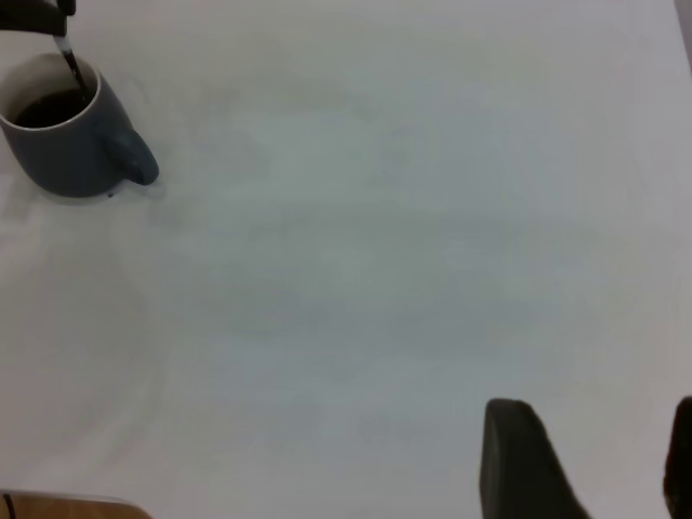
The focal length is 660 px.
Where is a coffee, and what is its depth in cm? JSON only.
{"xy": [54, 108], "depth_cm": 51.5}
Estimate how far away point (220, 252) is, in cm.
52.3
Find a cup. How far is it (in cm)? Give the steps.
Location: (78, 157)
Edges: (21, 163), (119, 102)
Size in pixels = √((119 - 21)² + (163 - 102)²) = 115 px
Actual size ≈ 8.5 cm
Distance from the camera = focal length × actual size / size in pixels = 660 × 8.5 / 115 = 48.8 cm
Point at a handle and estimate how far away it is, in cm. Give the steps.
Location: (128, 150)
Edges: (110, 128), (152, 182)
Size in pixels = √((152 - 110)² + (182 - 128)²) = 68 px
Actual size ≈ 5.6 cm
Distance from the camera = focal length × actual size / size in pixels = 660 × 5.6 / 68 = 54.4 cm
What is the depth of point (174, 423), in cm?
45.9
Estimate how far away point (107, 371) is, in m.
0.475
